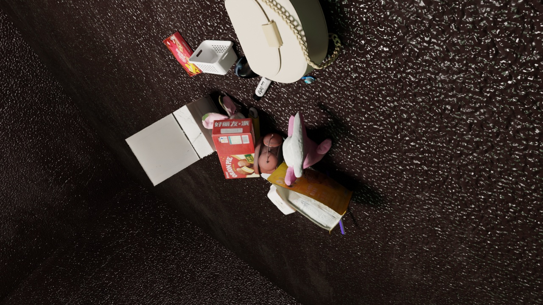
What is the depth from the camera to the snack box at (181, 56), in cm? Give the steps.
Edge pixels: (170, 35), (199, 73)
Actual size across the view ≈ 14.5 cm
Apparent size = √((199 - 170)² + (73 - 35)²) = 48 px
Focal length ≈ 390 px
Depth = focal length · actual size / apparent size = 390 · 14.5 / 48 = 117.8 cm
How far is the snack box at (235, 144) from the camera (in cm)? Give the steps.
Edge pixels: (234, 118), (234, 178)
Actual size across the view ≈ 18.2 cm
Apparent size = 178 - 118 = 60 px
Depth = focal length · actual size / apparent size = 390 · 18.2 / 60 = 118.3 cm
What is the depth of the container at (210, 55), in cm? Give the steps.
Edge pixels: (189, 58), (237, 58)
Actual size across the view ≈ 12.7 cm
Apparent size = 237 - 189 = 48 px
Depth = focal length · actual size / apparent size = 390 · 12.7 / 48 = 103.2 cm
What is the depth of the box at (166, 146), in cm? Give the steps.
Edge pixels: (135, 157), (218, 110)
Actual size across the view ≈ 29.2 cm
Apparent size = √((218 - 135)² + (157 - 110)²) = 95 px
Depth = focal length · actual size / apparent size = 390 · 29.2 / 95 = 119.9 cm
